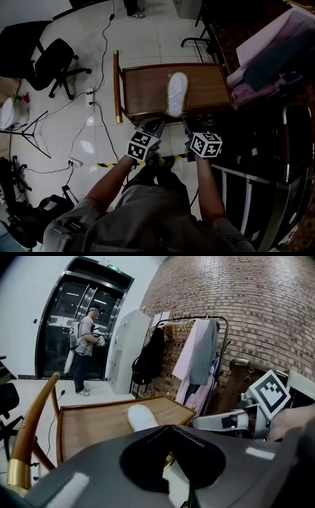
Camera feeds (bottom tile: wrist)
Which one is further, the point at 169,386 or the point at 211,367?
the point at 169,386

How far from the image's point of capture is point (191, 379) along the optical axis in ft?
1.787

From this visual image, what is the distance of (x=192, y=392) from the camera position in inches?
27.53

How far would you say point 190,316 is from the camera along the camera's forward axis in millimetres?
1057

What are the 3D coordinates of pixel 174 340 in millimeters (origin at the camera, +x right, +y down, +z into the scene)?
(259, -650, 1267)

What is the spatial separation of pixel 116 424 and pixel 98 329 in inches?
108.78

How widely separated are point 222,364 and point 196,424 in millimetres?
930

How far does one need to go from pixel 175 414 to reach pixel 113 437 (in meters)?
0.335

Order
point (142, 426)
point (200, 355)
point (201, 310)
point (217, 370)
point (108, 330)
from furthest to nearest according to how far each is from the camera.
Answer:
point (108, 330) → point (201, 310) → point (217, 370) → point (200, 355) → point (142, 426)

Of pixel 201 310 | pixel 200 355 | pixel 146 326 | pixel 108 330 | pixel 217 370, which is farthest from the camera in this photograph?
pixel 108 330

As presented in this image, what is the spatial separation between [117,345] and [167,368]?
1038 millimetres

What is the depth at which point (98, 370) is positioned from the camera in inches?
91.07

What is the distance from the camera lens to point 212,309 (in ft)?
2.682

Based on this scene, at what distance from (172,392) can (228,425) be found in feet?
3.798

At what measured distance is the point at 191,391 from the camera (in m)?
0.712

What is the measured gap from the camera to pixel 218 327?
61.6cm

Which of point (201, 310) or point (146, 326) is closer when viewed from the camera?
point (201, 310)

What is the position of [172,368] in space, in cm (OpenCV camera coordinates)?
(22.2, -20.1, 128.1)

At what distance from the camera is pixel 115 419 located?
0.316m

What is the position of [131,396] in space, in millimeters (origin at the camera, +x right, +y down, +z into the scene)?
(-595, 332, 1909)

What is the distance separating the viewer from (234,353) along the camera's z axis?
0.686 m

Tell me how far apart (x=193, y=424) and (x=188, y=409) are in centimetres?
42.2

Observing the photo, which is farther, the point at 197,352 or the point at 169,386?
the point at 169,386
